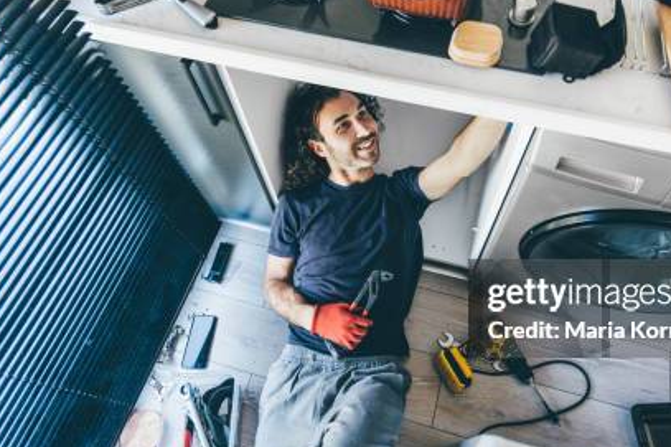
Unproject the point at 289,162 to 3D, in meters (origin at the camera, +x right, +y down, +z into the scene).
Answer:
(-0.13, -0.18, 1.46)

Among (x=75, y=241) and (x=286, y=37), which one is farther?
(x=75, y=241)

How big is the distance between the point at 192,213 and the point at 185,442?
2.37ft

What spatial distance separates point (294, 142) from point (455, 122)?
1.46 feet

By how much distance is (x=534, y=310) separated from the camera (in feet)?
5.39

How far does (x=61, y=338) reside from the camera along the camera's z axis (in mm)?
1402

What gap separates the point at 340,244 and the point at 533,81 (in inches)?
26.2

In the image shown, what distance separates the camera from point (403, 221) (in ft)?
4.45

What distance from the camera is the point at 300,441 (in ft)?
4.15

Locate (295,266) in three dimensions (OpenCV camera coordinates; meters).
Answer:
(-0.11, 0.12, 1.45)

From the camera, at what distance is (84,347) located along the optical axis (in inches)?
58.8

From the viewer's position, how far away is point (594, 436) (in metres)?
1.48

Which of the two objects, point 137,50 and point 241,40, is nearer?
point 241,40

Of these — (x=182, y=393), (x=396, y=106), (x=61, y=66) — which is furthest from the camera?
(x=182, y=393)

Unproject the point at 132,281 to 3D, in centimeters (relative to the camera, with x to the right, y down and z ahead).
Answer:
(-61, 17, 163)

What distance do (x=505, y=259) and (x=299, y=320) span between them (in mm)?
595

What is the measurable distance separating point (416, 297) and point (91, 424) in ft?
3.42

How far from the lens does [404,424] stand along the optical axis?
1.55 m

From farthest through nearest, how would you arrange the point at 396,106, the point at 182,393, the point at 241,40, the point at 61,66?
1. the point at 182,393
2. the point at 396,106
3. the point at 61,66
4. the point at 241,40

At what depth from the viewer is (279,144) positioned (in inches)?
55.2

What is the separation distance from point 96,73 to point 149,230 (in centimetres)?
52

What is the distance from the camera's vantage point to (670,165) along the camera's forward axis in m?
0.87

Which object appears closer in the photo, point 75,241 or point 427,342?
point 75,241
